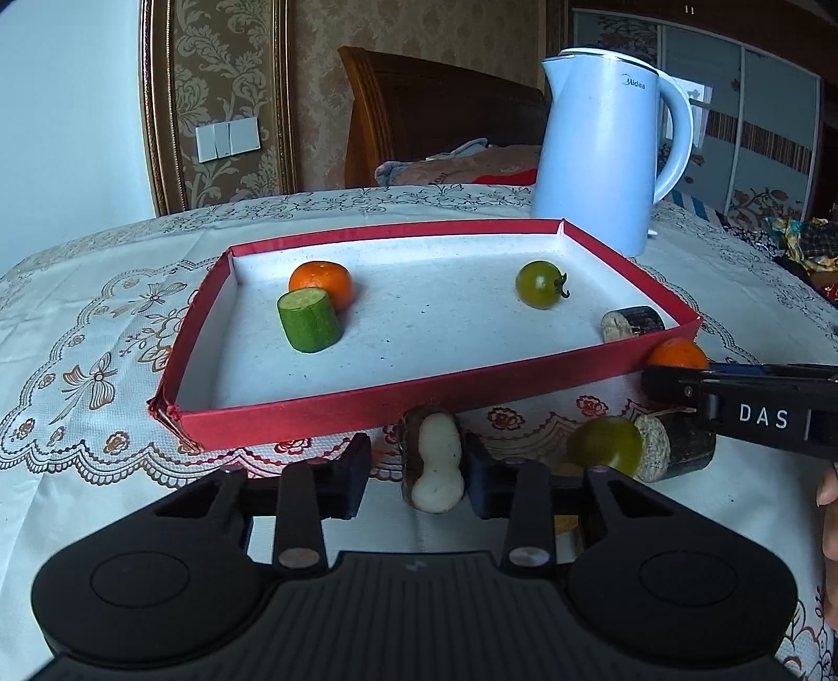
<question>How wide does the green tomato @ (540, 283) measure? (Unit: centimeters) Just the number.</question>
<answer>3.4</answer>
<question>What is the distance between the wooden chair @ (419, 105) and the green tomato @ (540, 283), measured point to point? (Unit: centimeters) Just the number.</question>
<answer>125.9</answer>
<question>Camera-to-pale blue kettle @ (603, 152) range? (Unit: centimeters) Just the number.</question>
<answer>34.5</answer>
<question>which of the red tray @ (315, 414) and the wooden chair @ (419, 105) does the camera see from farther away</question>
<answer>wooden chair</answer>
